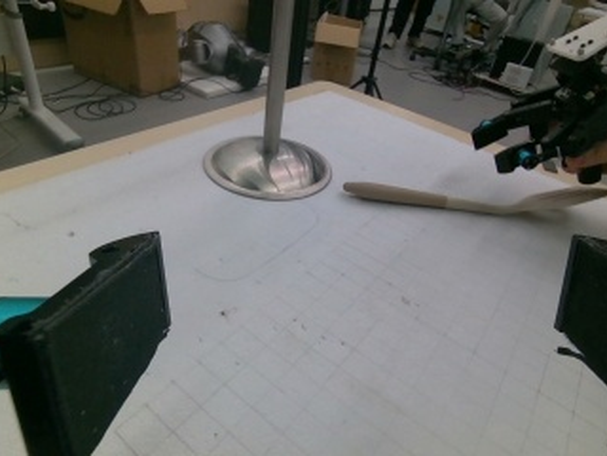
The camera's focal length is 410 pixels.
The spot at pixel [255, 426] and the spatula at [477, 200] are 15.1 inches apart.
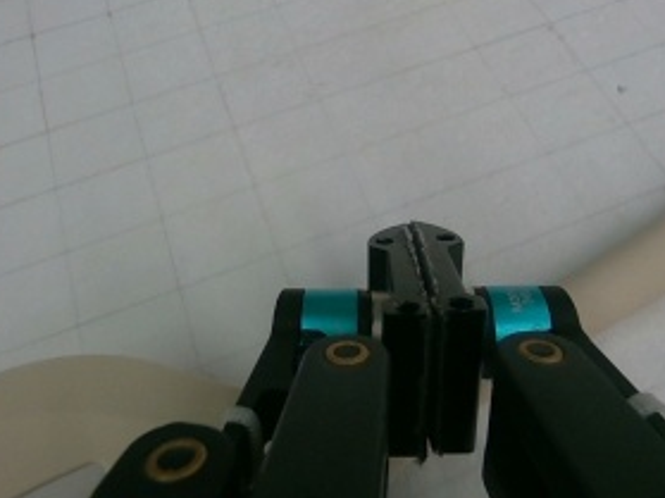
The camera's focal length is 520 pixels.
The spot at pixel [79, 175] and the spot at pixel [470, 156] are 3.9 inches apart.
